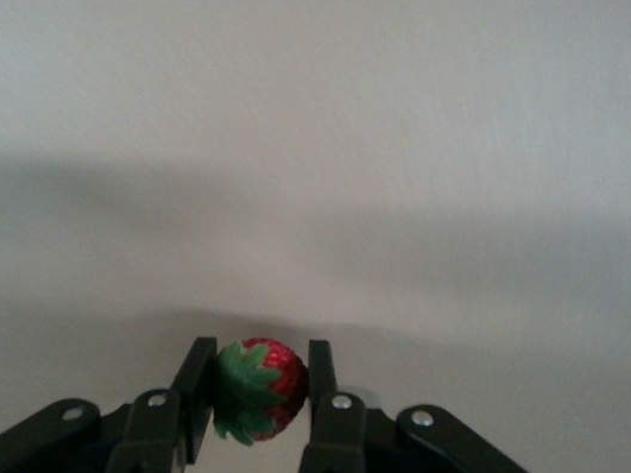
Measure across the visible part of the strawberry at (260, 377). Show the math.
Real size: about 3.0 cm
Endpoints: (260, 338), (260, 440)
Size in pixels = 440 - 338 = 102 px
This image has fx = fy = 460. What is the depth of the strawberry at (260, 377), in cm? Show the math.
Distance = focal length * real size / size in pixels = 460 * 3.0 / 102 = 13.5 cm
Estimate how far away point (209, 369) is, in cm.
14.7
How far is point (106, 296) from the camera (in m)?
0.18
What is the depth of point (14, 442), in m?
0.10
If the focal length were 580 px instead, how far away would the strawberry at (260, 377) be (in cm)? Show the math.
Distance = focal length * real size / size in pixels = 580 * 3.0 / 102 = 17.1 cm
